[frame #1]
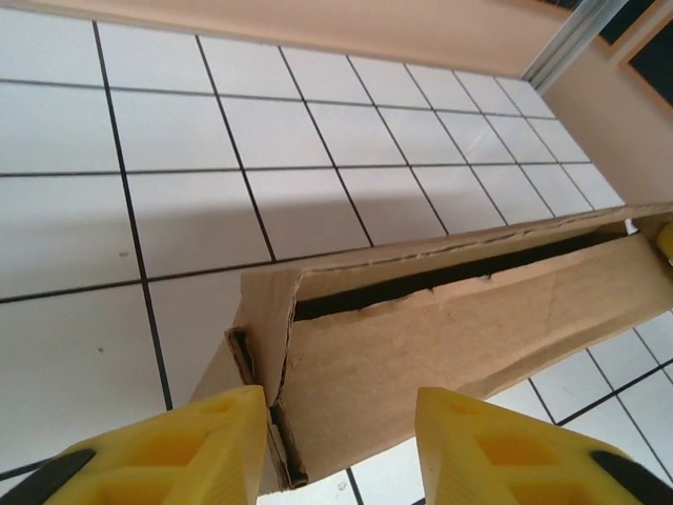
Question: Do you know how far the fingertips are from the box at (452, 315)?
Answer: 9.2 cm from the fingertips.

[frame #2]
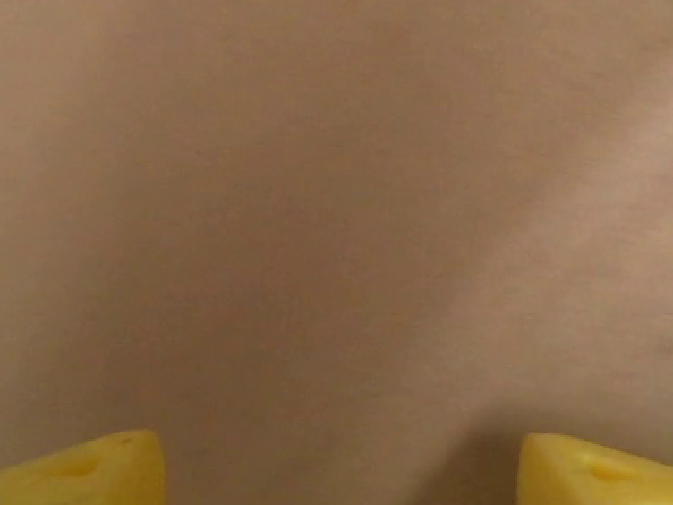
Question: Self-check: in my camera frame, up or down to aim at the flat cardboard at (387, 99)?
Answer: Shift up, then it points at the flat cardboard at (387, 99).

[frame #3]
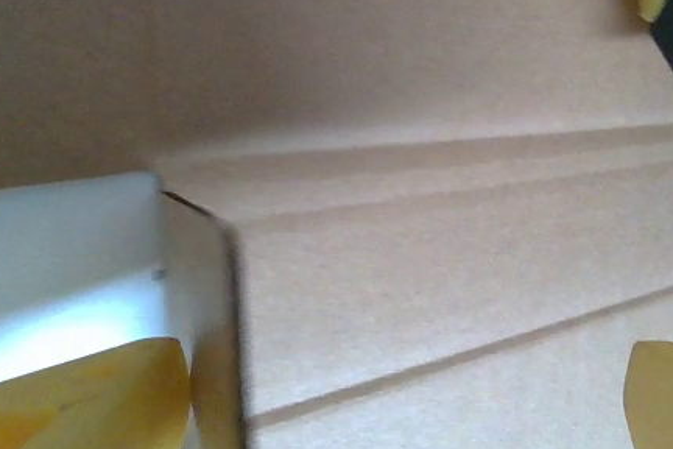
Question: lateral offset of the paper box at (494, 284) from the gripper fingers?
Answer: Something like 2.4 cm to the right.

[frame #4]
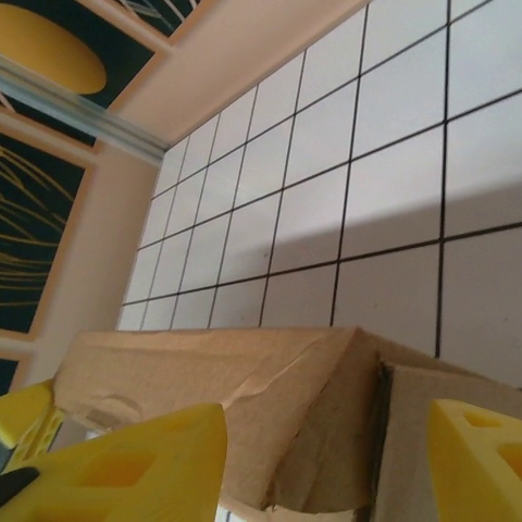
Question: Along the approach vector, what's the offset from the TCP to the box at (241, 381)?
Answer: I'd say 4.1 cm.

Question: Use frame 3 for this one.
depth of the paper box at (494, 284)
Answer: Around 16.1 cm.

